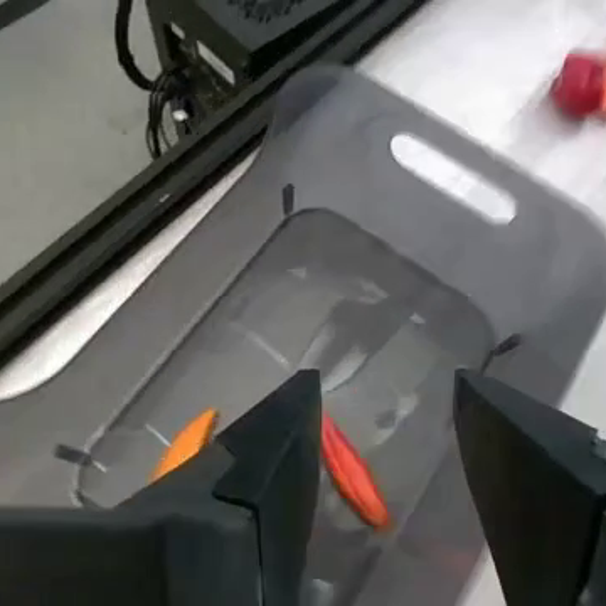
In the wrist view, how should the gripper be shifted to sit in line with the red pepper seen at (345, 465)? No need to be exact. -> left 1 cm / down 8 cm
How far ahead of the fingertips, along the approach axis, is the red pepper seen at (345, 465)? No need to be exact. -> about 9 cm
